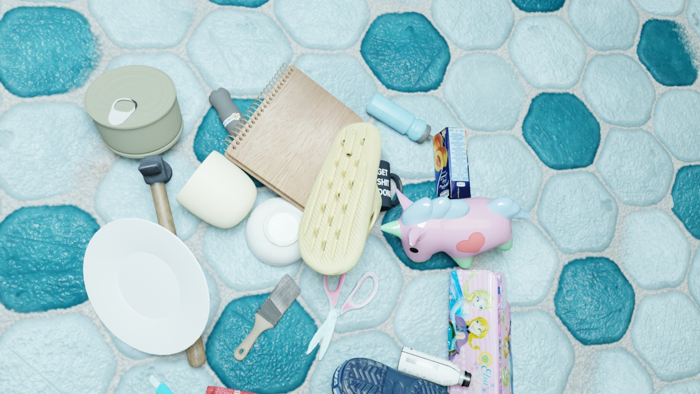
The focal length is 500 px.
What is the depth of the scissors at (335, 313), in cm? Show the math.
Edge pixels: (340, 275), (320, 360)
Real span across the line of sight ≈ 14.4 cm
Span in pixels = √((340 - 320)² + (360 - 275)²) = 87 px
Depth = focal length · real span / span in pixels = 500 · 14.4 / 87 = 82.8 cm
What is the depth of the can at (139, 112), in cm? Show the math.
Edge pixels: (86, 110), (180, 110)
Real span across the line of sight ≈ 14.4 cm
Span in pixels = 180 - 86 = 94 px
Depth = focal length · real span / span in pixels = 500 · 14.4 / 94 = 76.6 cm
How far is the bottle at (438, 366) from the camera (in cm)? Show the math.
Edge pixels: (400, 358), (470, 381)
Real span across the line of sight ≈ 11.9 cm
Span in pixels = √((470 - 400)² + (381 - 358)²) = 74 px
Depth = focal length · real span / span in pixels = 500 · 11.9 / 74 = 80.4 cm
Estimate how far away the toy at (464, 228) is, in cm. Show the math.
Edge pixels: (380, 226), (511, 235)
Real span across the line of sight ≈ 21.4 cm
Span in pixels = √((511 - 380)² + (235 - 226)²) = 131 px
Depth = focal length · real span / span in pixels = 500 · 21.4 / 131 = 81.7 cm
